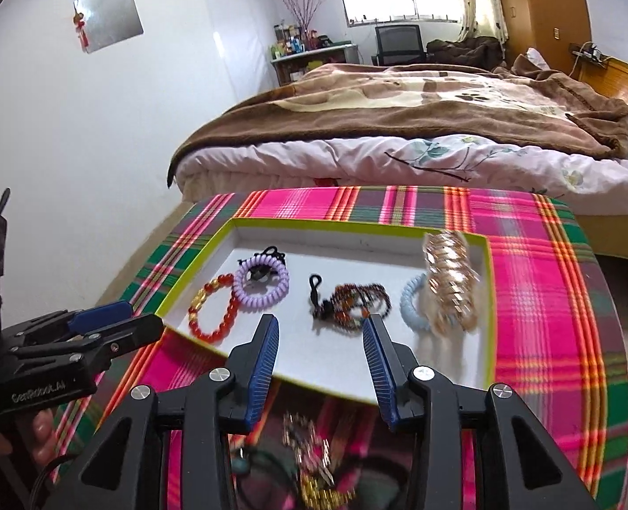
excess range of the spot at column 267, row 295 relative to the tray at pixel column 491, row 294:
7.8 centimeters
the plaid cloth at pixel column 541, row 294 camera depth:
17.9 centimeters
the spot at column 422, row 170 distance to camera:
52.6 centimeters
